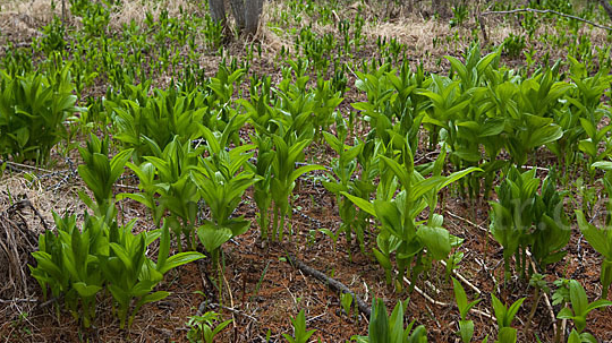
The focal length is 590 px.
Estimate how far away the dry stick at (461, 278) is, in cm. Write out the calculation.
Opposite edges: (439, 260), (481, 293)
Real span ≈ 20.9 cm
Span in the image = sqrt((481 - 439)^2 + (293 - 260)^2) = 53 px
Depth = focal length * real span / span in the image = 590 * 20.9 / 53 = 232.7 cm
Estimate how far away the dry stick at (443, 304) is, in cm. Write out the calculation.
Opposite edges: (404, 284), (495, 321)
Real span ≈ 36.6 cm
Span in the image = sqrt((495 - 404)^2 + (321 - 284)^2) = 98 px
Depth = focal length * real span / span in the image = 590 * 36.6 / 98 = 220.3 cm
